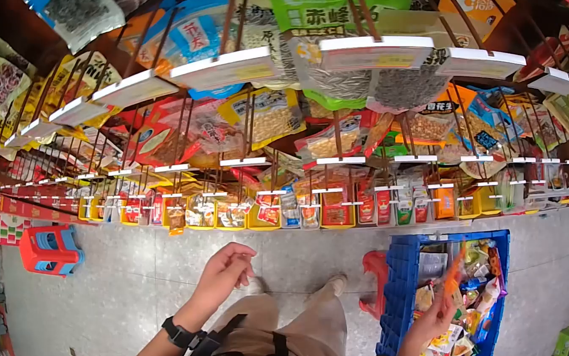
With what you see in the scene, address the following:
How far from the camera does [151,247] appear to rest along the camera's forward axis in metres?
1.70

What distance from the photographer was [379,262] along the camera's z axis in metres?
1.28

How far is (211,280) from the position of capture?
0.38 meters

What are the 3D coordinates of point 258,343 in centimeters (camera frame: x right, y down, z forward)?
(-5.2, 35.9, 48.4)

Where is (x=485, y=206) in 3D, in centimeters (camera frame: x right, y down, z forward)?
(113.7, 14.4, 114.0)

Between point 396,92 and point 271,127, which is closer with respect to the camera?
point 396,92

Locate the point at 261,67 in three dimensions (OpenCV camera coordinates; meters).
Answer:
(-0.017, -0.086, 0.190)

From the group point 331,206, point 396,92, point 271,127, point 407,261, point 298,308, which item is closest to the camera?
point 396,92

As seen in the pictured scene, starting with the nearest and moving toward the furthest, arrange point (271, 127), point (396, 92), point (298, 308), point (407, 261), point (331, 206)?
point (396, 92) < point (271, 127) < point (407, 261) < point (331, 206) < point (298, 308)

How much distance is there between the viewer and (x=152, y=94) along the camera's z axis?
225mm

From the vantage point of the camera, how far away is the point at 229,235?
164.1cm

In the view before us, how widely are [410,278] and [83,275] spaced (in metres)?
2.61

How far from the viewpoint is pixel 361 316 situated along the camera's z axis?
4.476 feet

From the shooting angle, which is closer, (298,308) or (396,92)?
(396,92)

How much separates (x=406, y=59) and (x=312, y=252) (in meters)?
1.39

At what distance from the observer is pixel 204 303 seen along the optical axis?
0.36 metres

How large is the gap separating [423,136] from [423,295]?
531 millimetres

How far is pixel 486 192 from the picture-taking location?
116.2 centimetres

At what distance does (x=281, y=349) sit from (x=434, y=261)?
712 mm

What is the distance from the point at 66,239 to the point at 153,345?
7.328ft

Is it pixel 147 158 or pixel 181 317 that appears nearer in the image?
pixel 181 317

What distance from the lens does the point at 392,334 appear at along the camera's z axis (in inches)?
28.16

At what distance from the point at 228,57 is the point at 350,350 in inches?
66.71
